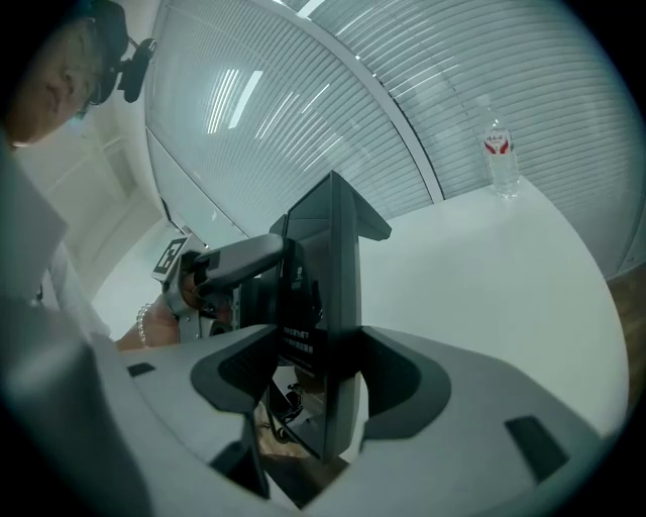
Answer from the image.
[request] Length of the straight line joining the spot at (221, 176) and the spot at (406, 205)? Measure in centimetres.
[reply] ~96.4 centimetres
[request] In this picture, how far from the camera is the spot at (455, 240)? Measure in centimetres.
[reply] ~28.5 centimetres
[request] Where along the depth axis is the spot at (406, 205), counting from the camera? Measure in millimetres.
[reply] ~489 millimetres
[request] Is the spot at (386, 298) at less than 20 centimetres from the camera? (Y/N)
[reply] N
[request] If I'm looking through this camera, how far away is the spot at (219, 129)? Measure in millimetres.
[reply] ~508 millimetres
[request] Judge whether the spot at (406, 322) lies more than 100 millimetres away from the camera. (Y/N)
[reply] Y
